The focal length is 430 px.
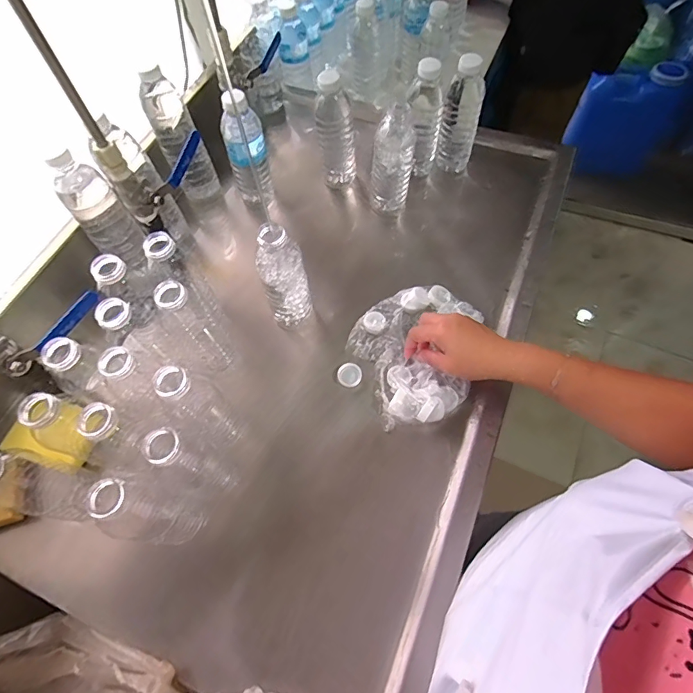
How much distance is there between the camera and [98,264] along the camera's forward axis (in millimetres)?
459

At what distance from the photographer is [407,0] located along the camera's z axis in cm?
81.6

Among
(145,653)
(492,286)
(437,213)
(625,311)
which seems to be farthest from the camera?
(625,311)

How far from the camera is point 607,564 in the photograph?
220mm

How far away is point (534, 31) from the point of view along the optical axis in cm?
90.1

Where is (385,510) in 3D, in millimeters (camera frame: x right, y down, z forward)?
(46, 193, 510)

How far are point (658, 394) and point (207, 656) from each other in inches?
20.48

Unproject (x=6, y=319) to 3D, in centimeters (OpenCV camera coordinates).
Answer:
(-50.2, -4.0, 63.8)

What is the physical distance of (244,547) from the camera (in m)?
0.499

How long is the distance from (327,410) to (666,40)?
2.121m

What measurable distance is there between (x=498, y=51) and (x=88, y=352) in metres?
1.087

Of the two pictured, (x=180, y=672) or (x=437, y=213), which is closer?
(x=180, y=672)

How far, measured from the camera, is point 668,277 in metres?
1.744

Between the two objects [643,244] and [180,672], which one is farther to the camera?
[643,244]

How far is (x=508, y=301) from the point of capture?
23.97 inches

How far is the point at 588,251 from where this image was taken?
5.571ft

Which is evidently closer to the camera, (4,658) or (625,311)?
(4,658)

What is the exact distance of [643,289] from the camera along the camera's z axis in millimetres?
1626

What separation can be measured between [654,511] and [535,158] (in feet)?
2.137

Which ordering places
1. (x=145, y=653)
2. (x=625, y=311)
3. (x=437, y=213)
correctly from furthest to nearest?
(x=625, y=311)
(x=437, y=213)
(x=145, y=653)

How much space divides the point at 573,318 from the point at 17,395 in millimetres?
1660

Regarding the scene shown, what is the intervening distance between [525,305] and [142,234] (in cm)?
55.0

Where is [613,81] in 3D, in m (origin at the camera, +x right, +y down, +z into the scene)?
(0.988, -0.984, 1.602)
